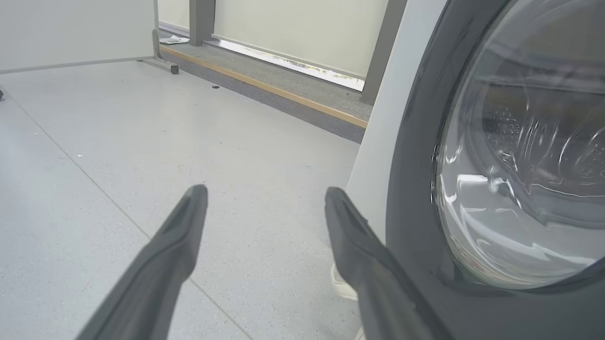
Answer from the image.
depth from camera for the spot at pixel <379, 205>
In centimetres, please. 63.4
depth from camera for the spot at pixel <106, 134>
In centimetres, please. 105.2
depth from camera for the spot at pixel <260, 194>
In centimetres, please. 90.9
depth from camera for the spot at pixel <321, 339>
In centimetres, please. 57.5
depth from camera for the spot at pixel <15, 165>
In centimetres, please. 82.7
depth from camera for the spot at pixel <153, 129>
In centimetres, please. 114.6
